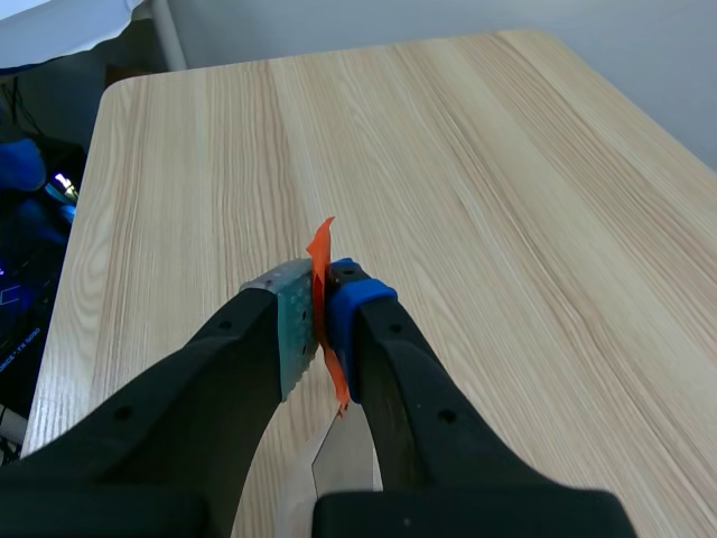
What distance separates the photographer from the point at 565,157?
0.432 meters

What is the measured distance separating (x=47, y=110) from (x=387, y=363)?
3.506 ft

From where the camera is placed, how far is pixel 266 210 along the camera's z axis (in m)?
0.389

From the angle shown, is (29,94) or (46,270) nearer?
(29,94)

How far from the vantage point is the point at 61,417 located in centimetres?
27.5

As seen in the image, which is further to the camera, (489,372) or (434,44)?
(434,44)

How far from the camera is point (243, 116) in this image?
1.580 ft

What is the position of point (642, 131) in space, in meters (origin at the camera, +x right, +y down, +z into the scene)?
(0.293, -0.143, 0.459)

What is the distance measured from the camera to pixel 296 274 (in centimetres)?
11.5

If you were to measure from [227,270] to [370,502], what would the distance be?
0.322 metres

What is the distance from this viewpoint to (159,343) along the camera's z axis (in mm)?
308

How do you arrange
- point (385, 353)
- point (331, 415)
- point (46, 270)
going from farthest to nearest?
point (46, 270) > point (331, 415) > point (385, 353)

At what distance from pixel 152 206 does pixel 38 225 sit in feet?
2.249

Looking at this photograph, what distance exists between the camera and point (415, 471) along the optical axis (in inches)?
2.40

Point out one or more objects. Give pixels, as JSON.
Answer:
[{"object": "orange tag", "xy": [322, 250]}]

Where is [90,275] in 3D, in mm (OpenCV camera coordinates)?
(-220, 7, 346)

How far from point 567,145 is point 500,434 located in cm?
31.4

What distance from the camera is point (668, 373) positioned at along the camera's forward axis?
0.288 meters
